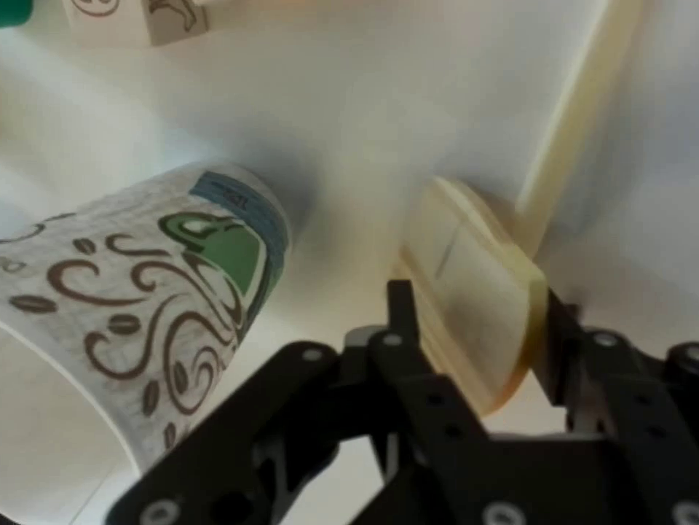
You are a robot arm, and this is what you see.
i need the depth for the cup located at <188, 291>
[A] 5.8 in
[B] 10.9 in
A

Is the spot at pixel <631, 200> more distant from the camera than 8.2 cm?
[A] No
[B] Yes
B

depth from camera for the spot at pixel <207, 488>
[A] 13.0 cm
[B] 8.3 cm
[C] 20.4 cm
B

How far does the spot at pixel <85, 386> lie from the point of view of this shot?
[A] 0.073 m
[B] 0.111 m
B

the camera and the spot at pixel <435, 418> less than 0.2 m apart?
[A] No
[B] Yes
B

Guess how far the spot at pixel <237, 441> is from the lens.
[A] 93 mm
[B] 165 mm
A

